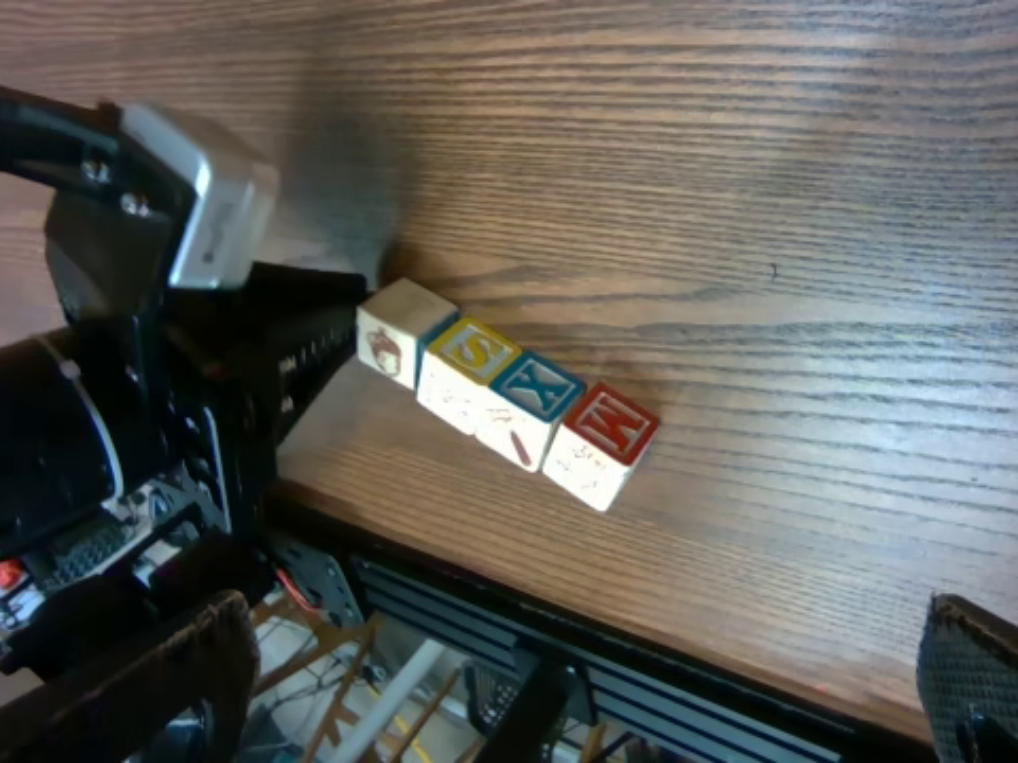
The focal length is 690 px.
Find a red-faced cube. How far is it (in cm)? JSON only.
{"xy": [605, 433], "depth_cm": 25.3}
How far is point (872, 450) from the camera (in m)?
0.227
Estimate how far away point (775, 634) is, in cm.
30.0
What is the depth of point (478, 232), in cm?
26.2
